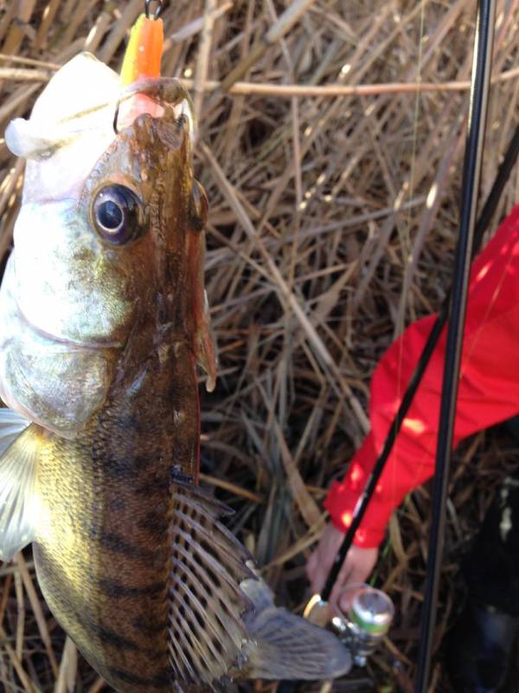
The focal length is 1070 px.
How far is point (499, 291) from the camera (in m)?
1.248
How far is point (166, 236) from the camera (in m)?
0.855
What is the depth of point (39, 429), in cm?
89.5
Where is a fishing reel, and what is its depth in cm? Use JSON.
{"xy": [356, 619], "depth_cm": 119.7}
